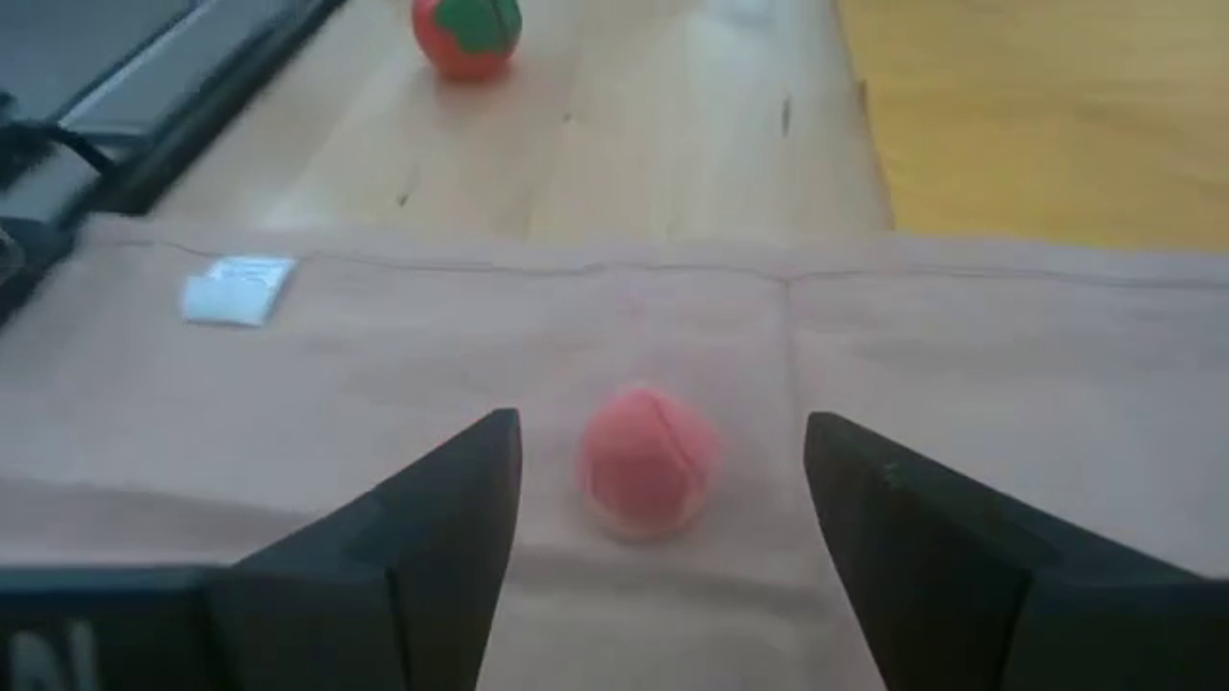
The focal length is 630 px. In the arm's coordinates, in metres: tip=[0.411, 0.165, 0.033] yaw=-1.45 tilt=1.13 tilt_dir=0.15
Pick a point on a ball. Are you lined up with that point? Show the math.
Ball: at (650, 444)
Going straight down, the gripper lands at: (670, 526)
Offset right in the picture ≈ -0.004 m
Offset up in the picture ≈ 0.012 m
Picture right, in the arm's axes = (cos(yaw), sin(yaw)) = (cos(-1.45), sin(-1.45)) = (0.121, -0.993)
Picture up, in the arm's axes = (-sin(yaw), cos(yaw)) = (0.993, 0.121)
Move = offset right × picture right + offset up × picture up = -0.004 × (0.121, -0.993) + 0.012 × (0.993, 0.121) = (0.011, 0.005) m
Goal = tip + move = (0.411, 0.165) + (0.011, 0.005) = (0.422, 0.170) m
Distance to move = √(0.011² + 0.005²) = 0.012 m
Lined up (within 0.02 m)? 0.012 < 0.02, so yes
